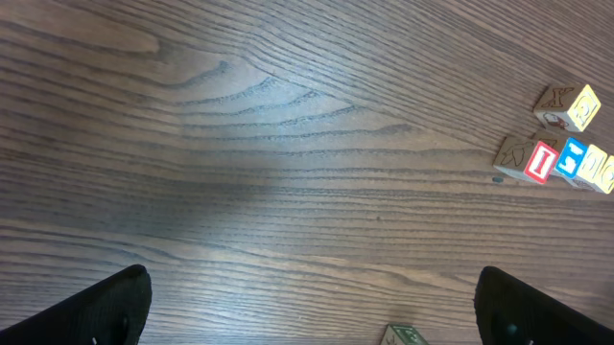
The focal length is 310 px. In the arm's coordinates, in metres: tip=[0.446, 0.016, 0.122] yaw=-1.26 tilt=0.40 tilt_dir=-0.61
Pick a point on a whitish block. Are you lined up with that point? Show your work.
Whitish block: at (568, 105)
Going straight down, the gripper lands at: (247, 184)
Error right in the picture ≈ 0.263 m
Error up in the picture ≈ 0.055 m
Picture right, in the arm's axes = (cos(yaw), sin(yaw)) = (cos(-1.26), sin(-1.26)) = (0.306, -0.952)
Picture up, in the arm's axes = (-sin(yaw), cos(yaw)) = (0.952, 0.306)
Move = error right × picture right + error up × picture up = 0.263 × (0.306, -0.952) + 0.055 × (0.952, 0.306) = (0.133, -0.234) m
Target = tip + move = (0.446, 0.016) + (0.133, -0.234) = (0.579, -0.218) m
Length of the move = √(0.133² + (-0.234)²) = 0.269 m
Lined up (within 0.02 m)? 0.269 ≥ 0.02, so no
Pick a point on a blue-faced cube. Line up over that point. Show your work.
Blue-faced cube: at (572, 149)
Going straight down, the gripper lands at: (247, 184)
Error right in the picture ≈ 0.276 m
Error up in the picture ≈ 0.018 m
Picture right, in the arm's axes = (cos(yaw), sin(yaw)) = (cos(-1.26), sin(-1.26)) = (0.306, -0.952)
Picture up, in the arm's axes = (-sin(yaw), cos(yaw)) = (0.952, 0.306)
Move = error right × picture right + error up × picture up = 0.276 × (0.306, -0.952) + 0.018 × (0.952, 0.306) = (0.102, -0.257) m
Target = tip + move = (0.446, 0.016) + (0.102, -0.257) = (0.548, -0.241) m
Length of the move = √(0.102² + (-0.257)²) = 0.277 m
Already lined up (within 0.02 m)? 0.277 ≥ 0.02, so no
